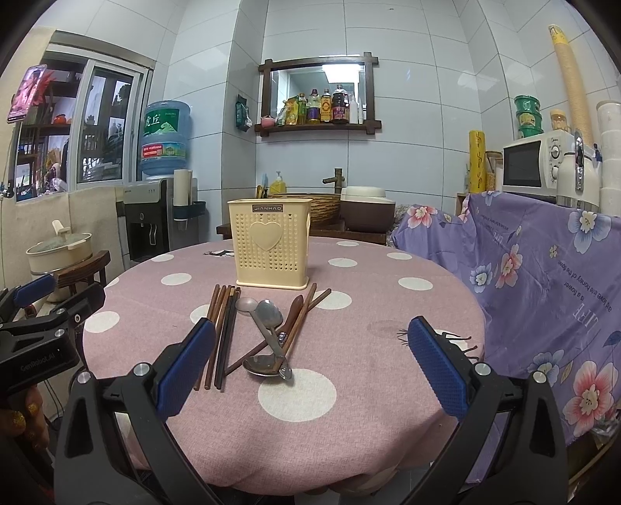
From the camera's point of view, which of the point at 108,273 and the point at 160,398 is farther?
the point at 108,273

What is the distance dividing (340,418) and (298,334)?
137 mm

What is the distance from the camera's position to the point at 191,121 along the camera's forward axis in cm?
104.8

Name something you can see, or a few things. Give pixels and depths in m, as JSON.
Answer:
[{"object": "dotted round table", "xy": [349, 388], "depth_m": 0.195}]

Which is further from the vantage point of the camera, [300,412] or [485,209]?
[485,209]

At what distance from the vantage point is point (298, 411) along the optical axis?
0.552ft

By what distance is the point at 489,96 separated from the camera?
2.938 feet

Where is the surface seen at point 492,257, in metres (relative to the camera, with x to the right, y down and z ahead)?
(0.745, 0.026, 0.777)

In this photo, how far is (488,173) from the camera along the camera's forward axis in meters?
0.972

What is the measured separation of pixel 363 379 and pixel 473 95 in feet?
5.642

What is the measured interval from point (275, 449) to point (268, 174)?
148.8 centimetres

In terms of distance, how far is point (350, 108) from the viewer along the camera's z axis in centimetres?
117.4

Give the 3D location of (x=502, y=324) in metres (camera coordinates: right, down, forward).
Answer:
(0.640, 0.246, 0.581)

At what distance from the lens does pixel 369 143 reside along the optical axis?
1.283 m

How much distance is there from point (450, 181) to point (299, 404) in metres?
1.468

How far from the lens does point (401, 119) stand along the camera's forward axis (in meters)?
1.200

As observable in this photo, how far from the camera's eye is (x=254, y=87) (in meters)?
1.259

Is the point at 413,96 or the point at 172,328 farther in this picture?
the point at 413,96
